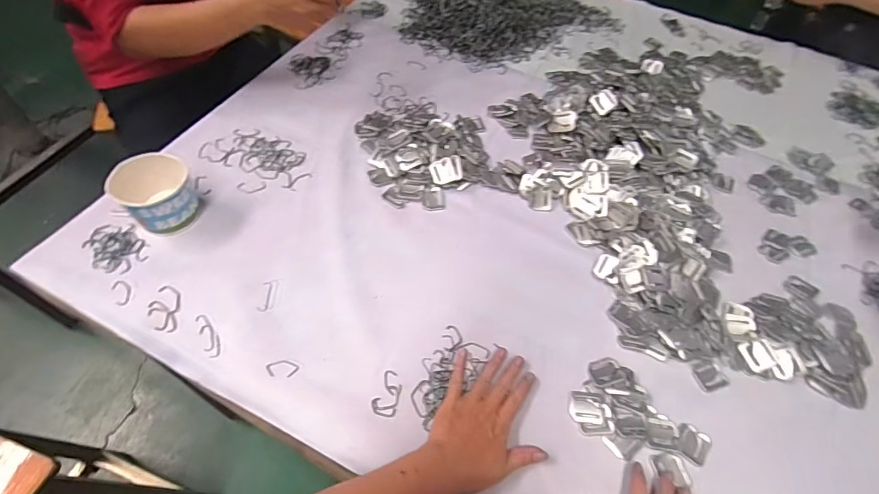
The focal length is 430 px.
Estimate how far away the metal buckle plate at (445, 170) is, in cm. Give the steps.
Endpoints: (430, 175), (462, 166)
Real size ~ 5.1 cm
Size in the image = sqrt((462 - 430)**2 + (175 - 166)**2) = 33 px
Distance from the camera = focal length * real size / size in the image = 430 * 5.1 / 33 = 66.5 cm
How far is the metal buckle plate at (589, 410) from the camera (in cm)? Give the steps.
Endpoints: (568, 412), (603, 412)
Real size ~ 4.1 cm
Size in the image = 603 - 568 = 35 px
Distance from the camera = focal length * real size / size in the image = 430 * 4.1 / 35 = 50.4 cm
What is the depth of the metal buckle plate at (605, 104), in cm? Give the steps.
Endpoints: (594, 110), (615, 94)
Real size ~ 4.6 cm
Size in the image = sqrt((615 - 594)**2 + (110 - 94)**2) = 26 px
Distance from the camera = focal length * real size / size in the image = 430 * 4.6 / 26 = 76.1 cm
